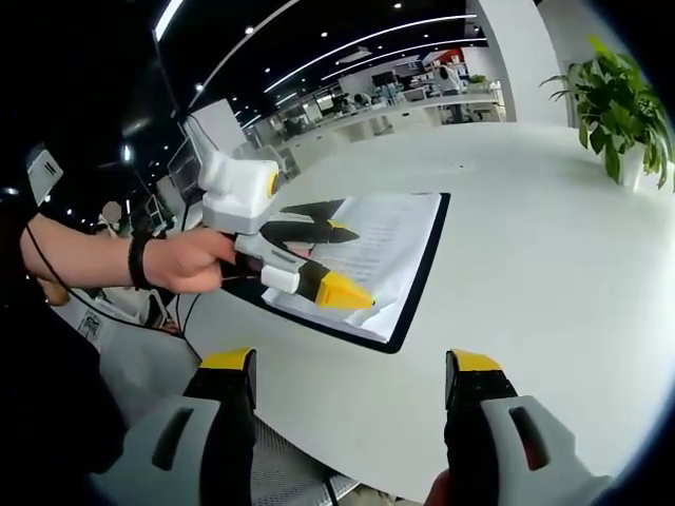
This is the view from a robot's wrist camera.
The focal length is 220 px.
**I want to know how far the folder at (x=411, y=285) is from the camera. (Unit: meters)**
The camera is 0.258m from the folder at (x=411, y=285).

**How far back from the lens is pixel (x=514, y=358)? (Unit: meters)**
Around 0.144m.

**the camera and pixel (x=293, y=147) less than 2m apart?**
no

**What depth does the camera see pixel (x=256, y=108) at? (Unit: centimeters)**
396.4cm, roughly.

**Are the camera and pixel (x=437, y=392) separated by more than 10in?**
no

